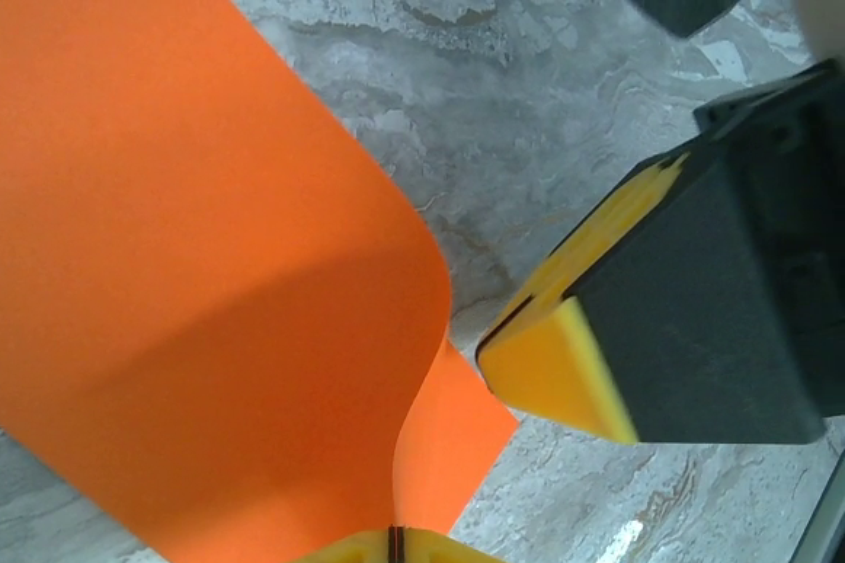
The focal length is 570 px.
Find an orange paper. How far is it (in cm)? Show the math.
Position in the image: (181, 287)
Endpoints: (3, 425), (338, 124)
Apparent size = √((338 - 3)² + (425 - 124)²) = 450 px
Real size ≈ 11.2 cm
Distance from the camera = focal length · real size / apparent size = 570 · 11.2 / 450 = 14.2 cm
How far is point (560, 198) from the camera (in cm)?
20.5
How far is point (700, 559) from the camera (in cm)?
22.8
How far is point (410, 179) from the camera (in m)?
0.17
